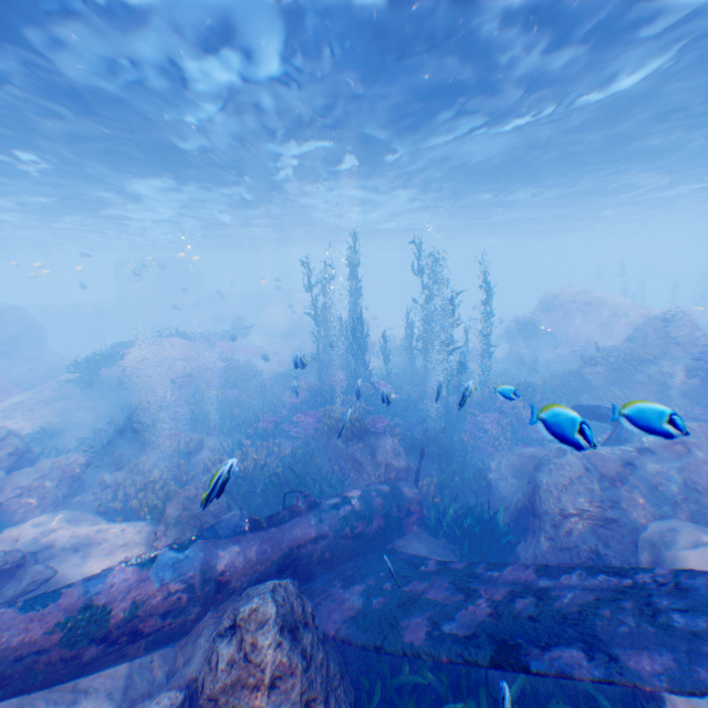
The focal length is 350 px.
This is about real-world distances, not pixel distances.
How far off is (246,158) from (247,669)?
19645 mm

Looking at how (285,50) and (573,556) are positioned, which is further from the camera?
(285,50)

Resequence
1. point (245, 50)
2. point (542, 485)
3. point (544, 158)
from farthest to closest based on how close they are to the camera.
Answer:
point (544, 158), point (245, 50), point (542, 485)

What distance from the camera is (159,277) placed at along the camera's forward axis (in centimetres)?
4381

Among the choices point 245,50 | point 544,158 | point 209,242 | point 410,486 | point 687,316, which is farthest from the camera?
point 209,242

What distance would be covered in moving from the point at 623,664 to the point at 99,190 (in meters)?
29.2

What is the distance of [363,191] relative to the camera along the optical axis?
24.3 m

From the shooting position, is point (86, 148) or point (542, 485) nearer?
point (542, 485)

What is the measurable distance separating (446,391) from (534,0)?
39.5 feet

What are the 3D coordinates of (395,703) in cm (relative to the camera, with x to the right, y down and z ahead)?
(60, 501, 508)

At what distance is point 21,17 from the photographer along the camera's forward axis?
8531 mm

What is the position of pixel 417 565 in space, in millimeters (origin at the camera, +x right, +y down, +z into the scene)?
(1220, 4063, 6789)

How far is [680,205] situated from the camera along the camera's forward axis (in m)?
32.4

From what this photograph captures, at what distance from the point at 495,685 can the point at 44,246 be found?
55900 mm

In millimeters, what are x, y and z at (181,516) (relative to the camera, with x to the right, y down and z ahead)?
(-3764, 3546, 7746)

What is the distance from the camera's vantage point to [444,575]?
20.3 ft

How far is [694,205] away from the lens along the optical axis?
3256 cm

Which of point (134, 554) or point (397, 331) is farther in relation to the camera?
point (397, 331)

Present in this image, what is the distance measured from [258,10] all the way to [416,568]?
42.8ft

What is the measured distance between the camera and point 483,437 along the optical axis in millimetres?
14953

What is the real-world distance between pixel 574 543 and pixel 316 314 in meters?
14.3

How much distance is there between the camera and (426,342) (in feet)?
62.8

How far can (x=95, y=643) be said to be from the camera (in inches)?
186
